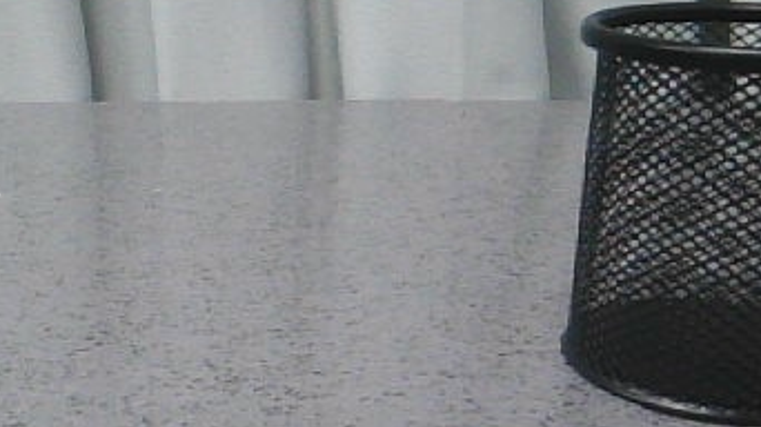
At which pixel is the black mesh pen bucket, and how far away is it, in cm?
(744, 163), 26.3 cm
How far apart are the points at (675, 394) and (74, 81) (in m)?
0.485
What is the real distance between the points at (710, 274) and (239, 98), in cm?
44.5
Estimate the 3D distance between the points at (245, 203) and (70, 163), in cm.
11.3
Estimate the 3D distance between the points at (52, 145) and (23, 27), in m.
0.071
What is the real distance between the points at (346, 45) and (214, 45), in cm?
8.2
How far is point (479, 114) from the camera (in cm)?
67.0
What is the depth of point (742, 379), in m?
0.282
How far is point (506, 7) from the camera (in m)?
0.647
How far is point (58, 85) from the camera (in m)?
0.670
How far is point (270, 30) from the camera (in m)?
0.661
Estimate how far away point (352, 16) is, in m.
0.669
